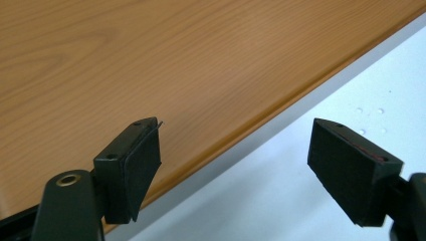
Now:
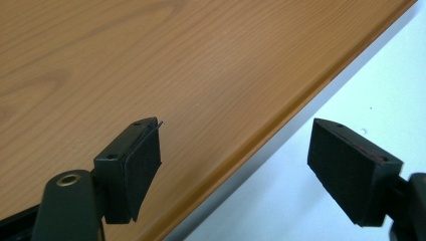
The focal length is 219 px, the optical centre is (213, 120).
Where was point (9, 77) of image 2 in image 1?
[66, 30]
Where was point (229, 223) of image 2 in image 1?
[249, 174]
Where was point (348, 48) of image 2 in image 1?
[373, 36]
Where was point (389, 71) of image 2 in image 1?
[411, 61]
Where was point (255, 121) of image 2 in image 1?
[281, 89]
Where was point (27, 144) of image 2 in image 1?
[77, 86]
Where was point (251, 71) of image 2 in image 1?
[280, 47]
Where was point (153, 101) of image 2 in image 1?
[189, 63]
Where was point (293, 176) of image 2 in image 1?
hidden
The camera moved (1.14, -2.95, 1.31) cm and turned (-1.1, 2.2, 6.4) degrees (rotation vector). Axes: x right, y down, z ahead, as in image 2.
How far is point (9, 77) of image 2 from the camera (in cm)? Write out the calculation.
Same point in image 1: (66, 30)
Lens distortion: small
Without the rotation = (66, 30) rotated by (1.1, -2.2, -6.4) degrees = (42, 41)
Parallax in y = 41 - 77 = -36 px
Pixels from centre = 41 - 120 = -79 px
Depth = (focal length * move down - pixels from centre * move ahead) / parallax = (219 * (-2.95) - (-79) * 1.31) / (-36) = (-646.05 - (-103.49)) / (-36) = -542.56 / (-36) = 15.1 cm
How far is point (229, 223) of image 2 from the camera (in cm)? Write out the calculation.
Same point in image 1: (249, 174)
Lens distortion: small
Without the rotation = (249, 174) rotated by (1.1, -2.2, -6.4) degrees = (246, 165)
Parallax in y = 165 - 223 = -58 px
Pixels from centre = 165 - 120 = 45 px
Depth = (focal length * move down - pixels from centre * move ahead) / parallax = (219 * (-2.95) - 45 * 1.31) / (-58) = (-646.05 - 58.95) / (-58) = -705 / (-58) = 12.2 cm
